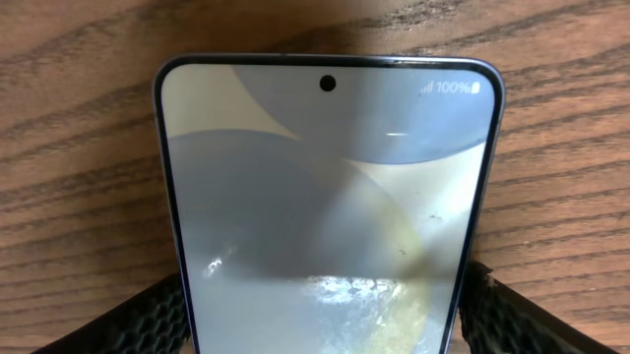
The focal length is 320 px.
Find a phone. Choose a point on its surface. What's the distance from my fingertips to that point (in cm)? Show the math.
Where the fingertips would meet: pixel (312, 290), depth ≈ 9.5 cm
Phone: pixel (327, 148), depth ≈ 7.3 cm
Ahead = object depth - fingertip depth = 7.3 - 9.5 = -2.2 cm
Right of the fingertips ≈ 0.4 cm
Down from the fingertips ≈ -4.0 cm
Total distance = √(ahead² + right² + down²) = √((-2.2)² + 0.4² + (-4.0)²) = 4.6 cm
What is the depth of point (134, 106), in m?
0.078
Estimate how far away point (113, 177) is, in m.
0.084
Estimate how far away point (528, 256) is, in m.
0.093
